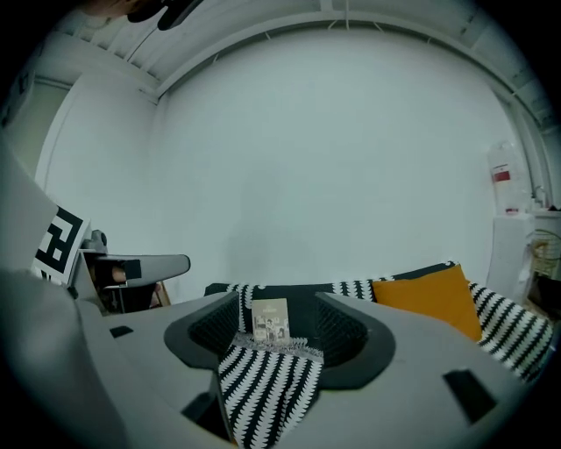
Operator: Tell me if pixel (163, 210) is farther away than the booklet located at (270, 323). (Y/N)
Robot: Y
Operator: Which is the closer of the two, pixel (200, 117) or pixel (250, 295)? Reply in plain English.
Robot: Pixel (200, 117) and pixel (250, 295) differ in depth, and the closer of them is pixel (250, 295).
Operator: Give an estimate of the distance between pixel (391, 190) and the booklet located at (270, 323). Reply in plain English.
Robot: The distance separating pixel (391, 190) and the booklet located at (270, 323) is roughly 0.835 metres.
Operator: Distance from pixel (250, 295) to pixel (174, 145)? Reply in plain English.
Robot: Straight-line distance, pixel (174, 145) to pixel (250, 295): 1.309 metres.
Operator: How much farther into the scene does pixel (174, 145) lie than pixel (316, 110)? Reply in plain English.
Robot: How much farther pixel (174, 145) is than pixel (316, 110) from the camera: 0.289 metres.
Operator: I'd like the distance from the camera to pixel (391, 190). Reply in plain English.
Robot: Pixel (391, 190) lies at roughly 0.499 metres from the camera.
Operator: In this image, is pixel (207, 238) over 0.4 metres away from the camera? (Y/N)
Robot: Y
